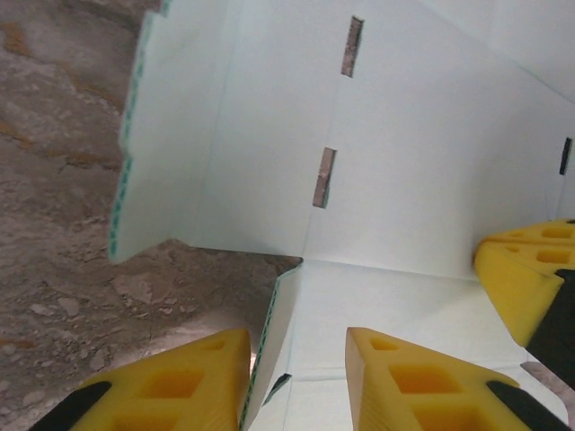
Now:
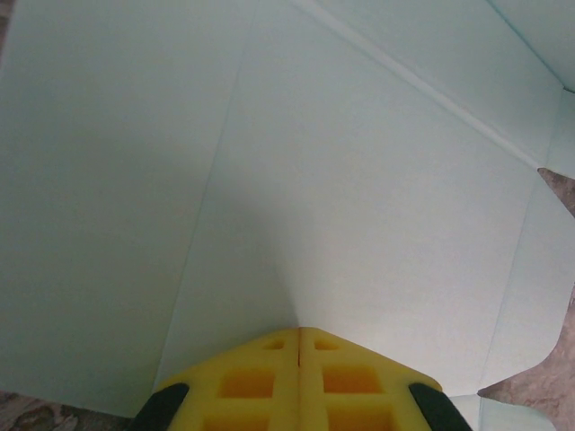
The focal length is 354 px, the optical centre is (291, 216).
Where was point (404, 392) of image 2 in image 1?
on the gripper
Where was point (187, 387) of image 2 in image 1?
on the gripper
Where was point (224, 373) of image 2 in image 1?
on the gripper
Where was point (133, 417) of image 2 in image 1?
on the gripper
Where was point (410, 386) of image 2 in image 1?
on the gripper
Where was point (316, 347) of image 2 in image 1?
on the gripper
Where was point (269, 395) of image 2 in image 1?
on the gripper
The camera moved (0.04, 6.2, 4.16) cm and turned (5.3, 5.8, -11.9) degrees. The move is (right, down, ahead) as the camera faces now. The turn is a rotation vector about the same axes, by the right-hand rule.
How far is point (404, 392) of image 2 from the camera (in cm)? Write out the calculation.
Same point in image 1: it moves with the camera, so can't triangulate
Estimated depth: about 6.0 cm
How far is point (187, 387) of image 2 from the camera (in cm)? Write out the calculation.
Same point in image 1: it moves with the camera, so can't triangulate
Estimated depth: about 6.2 cm
